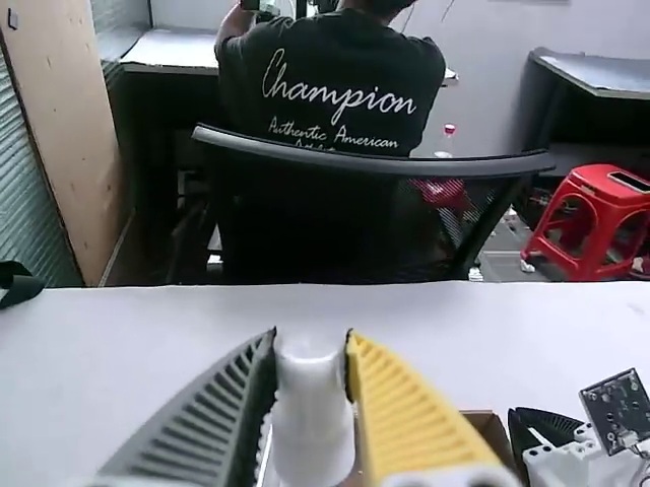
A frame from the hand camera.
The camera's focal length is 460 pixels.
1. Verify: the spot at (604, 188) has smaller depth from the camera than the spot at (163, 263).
Yes.
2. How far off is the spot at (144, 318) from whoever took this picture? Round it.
55 centimetres.
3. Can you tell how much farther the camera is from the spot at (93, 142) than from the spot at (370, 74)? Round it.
47 centimetres.
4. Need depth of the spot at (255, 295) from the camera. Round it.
59 centimetres.
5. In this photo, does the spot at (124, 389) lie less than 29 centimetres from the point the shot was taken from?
No.
